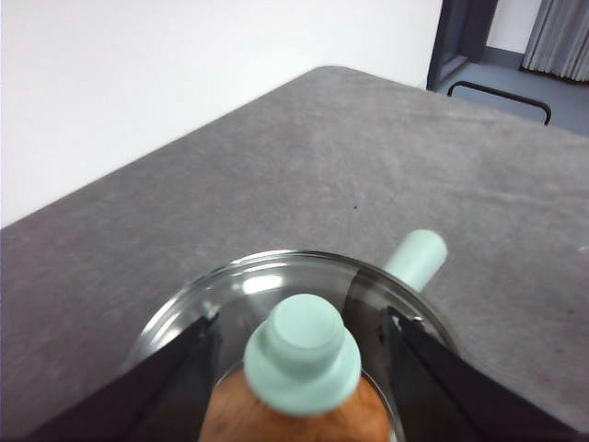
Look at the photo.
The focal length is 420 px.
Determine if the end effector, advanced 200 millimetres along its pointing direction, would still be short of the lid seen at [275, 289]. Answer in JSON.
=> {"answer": false}
